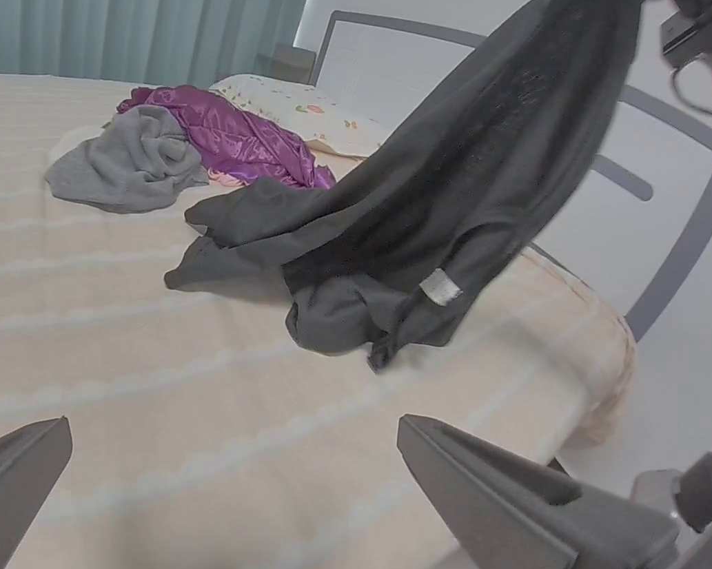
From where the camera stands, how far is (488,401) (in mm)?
386

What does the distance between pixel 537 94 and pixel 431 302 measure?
17.7 centimetres

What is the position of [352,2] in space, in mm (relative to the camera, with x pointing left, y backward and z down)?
(-63, -1241, -1140)

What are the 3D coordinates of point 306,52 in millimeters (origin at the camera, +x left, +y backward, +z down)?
(171, -1463, -1069)

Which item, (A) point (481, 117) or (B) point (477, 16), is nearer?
(A) point (481, 117)

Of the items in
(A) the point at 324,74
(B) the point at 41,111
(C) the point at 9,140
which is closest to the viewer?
(C) the point at 9,140

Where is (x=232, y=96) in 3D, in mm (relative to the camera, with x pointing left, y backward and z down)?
(404, -1108, -671)

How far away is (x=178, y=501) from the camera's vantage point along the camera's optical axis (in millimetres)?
179

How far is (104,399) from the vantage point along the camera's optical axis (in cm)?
19.8

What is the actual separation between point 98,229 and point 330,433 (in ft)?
1.050

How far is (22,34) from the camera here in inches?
30.30

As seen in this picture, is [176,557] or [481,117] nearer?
[176,557]

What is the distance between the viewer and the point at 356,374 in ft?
1.092

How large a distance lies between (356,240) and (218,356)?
15.6 centimetres

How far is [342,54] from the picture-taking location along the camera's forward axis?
4.215 ft

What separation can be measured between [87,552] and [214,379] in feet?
0.494

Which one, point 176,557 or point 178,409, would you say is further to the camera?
point 178,409

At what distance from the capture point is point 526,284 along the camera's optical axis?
2.358 feet

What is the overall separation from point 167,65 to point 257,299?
59.64 inches

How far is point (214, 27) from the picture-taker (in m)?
1.300

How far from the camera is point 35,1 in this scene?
72.9cm

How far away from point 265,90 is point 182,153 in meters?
0.737

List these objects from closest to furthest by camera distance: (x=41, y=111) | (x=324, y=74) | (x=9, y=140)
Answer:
(x=9, y=140) < (x=41, y=111) < (x=324, y=74)
